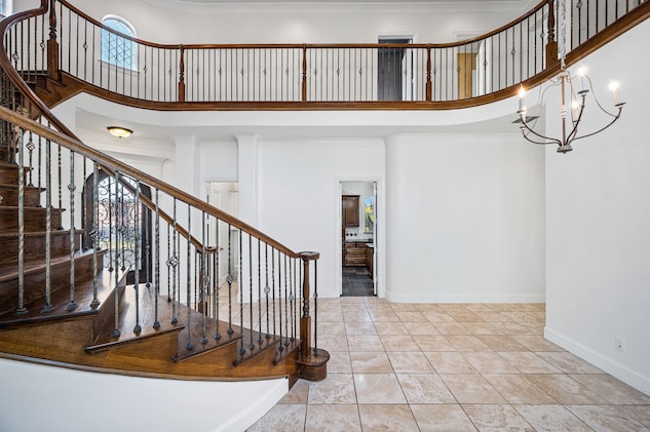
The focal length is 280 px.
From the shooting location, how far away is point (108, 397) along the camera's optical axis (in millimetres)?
1449

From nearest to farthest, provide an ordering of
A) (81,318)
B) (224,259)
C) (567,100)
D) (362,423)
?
1. (81,318)
2. (362,423)
3. (567,100)
4. (224,259)

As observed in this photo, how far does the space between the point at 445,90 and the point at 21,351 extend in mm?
6410

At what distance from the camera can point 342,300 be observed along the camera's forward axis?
4847 mm

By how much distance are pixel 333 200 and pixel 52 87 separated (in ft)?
13.0

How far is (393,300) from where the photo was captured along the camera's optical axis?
186 inches

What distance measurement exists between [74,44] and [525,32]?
7.76 meters

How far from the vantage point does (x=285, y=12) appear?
18.1ft

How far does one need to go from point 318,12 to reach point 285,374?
617 centimetres

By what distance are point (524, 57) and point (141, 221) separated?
24.5 ft

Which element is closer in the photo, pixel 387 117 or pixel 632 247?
pixel 632 247

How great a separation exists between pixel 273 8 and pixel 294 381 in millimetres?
6305

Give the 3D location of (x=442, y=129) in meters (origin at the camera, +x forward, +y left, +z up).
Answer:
(4.45, -1.84, 1.36)

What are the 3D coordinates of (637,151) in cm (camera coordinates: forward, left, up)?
(237, -262, 54)

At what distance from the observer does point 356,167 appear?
5011mm

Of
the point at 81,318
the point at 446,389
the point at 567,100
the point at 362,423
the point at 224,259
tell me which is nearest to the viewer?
the point at 81,318

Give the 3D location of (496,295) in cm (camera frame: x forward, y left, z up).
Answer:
(467, -283, -131)

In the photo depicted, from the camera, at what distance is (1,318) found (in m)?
1.24

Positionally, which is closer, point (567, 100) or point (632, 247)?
point (632, 247)

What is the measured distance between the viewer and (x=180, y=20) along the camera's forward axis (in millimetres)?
5414

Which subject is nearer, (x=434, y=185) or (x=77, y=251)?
(x=77, y=251)

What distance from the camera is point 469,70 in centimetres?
557

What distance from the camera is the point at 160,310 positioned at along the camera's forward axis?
202cm
